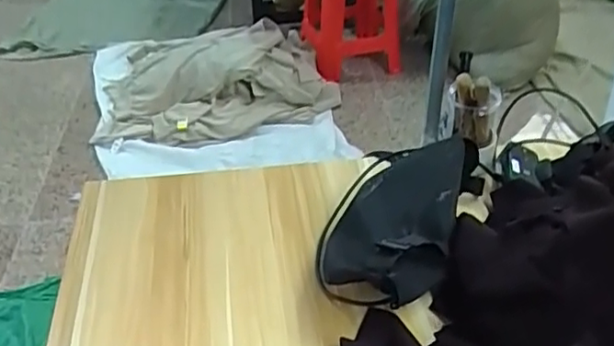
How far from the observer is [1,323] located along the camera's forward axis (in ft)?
5.16

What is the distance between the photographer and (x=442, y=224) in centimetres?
76.6

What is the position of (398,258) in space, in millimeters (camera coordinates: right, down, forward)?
(91, 84, 633)

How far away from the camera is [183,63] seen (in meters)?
2.71

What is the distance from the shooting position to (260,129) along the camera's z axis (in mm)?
2351

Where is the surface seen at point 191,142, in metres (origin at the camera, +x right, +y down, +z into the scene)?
(-0.407, -0.109, 2.250)

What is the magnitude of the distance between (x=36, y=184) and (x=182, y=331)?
142.1 centimetres

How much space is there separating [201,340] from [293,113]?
5.944 ft

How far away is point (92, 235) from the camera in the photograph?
2.783ft

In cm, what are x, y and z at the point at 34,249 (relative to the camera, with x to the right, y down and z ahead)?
(-77.0, 21.7, 180.2)

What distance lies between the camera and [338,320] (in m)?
0.71

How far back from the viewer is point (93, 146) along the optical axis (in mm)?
2176

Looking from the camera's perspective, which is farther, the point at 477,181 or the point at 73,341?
the point at 477,181

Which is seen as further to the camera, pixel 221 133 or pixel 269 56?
pixel 269 56

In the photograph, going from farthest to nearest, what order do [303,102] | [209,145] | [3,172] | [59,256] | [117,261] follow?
[303,102] → [209,145] → [3,172] → [59,256] → [117,261]

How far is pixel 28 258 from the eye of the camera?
178.6cm

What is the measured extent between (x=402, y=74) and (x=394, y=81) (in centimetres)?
4.3

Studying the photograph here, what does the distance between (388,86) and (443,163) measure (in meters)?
2.04

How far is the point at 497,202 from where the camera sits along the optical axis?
877mm

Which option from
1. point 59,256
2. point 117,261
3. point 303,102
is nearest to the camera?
point 117,261

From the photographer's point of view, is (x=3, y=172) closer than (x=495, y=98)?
No

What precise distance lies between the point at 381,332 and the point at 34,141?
1837 mm

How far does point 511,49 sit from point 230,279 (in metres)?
2.27
